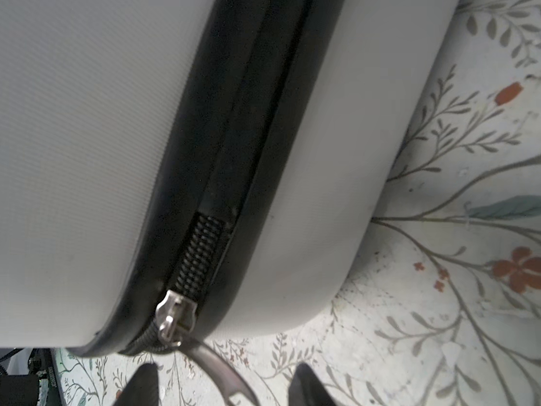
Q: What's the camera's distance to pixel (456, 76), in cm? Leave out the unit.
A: 16.7
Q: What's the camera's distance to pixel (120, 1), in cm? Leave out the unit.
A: 6.4
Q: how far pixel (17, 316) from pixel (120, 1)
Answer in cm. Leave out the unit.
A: 7.5
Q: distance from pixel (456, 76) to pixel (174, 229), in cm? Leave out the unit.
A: 15.2
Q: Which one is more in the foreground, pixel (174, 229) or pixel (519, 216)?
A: pixel (174, 229)
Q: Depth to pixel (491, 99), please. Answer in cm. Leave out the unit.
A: 15.5
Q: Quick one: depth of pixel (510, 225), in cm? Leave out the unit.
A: 14.0
